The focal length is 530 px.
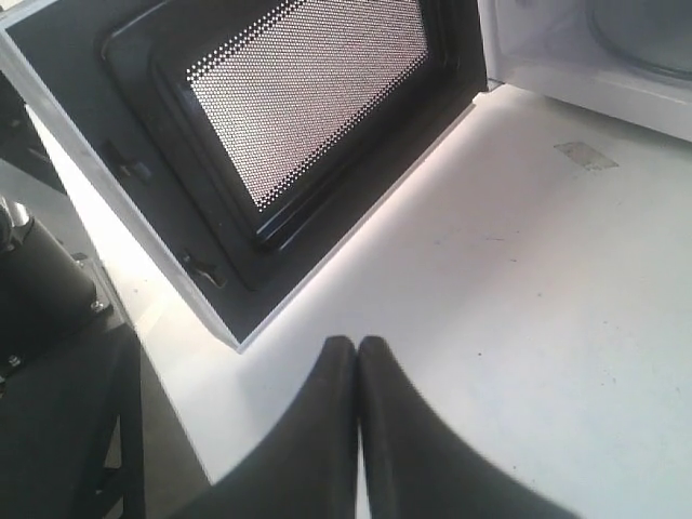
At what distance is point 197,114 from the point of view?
11.81 inches

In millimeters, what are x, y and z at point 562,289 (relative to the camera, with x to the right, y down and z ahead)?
(144, 33, 355)

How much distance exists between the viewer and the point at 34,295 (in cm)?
40.9

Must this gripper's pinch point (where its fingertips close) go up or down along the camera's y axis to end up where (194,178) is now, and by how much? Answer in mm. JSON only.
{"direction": "up", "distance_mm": 69}

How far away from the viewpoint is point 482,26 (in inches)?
17.94

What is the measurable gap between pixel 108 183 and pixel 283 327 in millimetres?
171

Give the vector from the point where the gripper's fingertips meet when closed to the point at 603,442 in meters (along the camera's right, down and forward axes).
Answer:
(0.133, 0.072, 0.159)

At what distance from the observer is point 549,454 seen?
0.281 meters

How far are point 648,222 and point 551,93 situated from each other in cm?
14.3

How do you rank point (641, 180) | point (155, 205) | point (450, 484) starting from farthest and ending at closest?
point (641, 180) > point (155, 205) > point (450, 484)

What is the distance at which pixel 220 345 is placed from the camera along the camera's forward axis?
397 millimetres

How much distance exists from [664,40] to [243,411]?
411 mm

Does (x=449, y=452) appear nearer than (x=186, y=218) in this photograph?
Yes

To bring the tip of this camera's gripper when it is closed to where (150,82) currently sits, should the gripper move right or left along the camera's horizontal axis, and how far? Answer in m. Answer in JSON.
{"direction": "left", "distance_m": 0.100}

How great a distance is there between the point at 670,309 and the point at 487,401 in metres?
0.126

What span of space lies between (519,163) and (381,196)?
12.0 centimetres

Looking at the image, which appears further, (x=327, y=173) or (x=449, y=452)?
(x=327, y=173)

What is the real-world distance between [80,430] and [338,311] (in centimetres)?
19.4

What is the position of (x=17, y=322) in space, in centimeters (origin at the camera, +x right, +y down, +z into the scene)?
(-24.9, 6.3, 41.0)

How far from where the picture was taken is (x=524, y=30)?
1.524 feet

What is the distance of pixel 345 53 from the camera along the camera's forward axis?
38.7 centimetres

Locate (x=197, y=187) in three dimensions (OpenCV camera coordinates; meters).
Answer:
(-0.086, -0.030, 0.309)

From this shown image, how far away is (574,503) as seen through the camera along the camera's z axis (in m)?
0.262

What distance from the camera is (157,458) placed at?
342 mm

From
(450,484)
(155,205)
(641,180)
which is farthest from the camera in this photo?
(641,180)

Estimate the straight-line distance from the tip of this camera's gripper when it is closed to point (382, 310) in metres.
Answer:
0.262
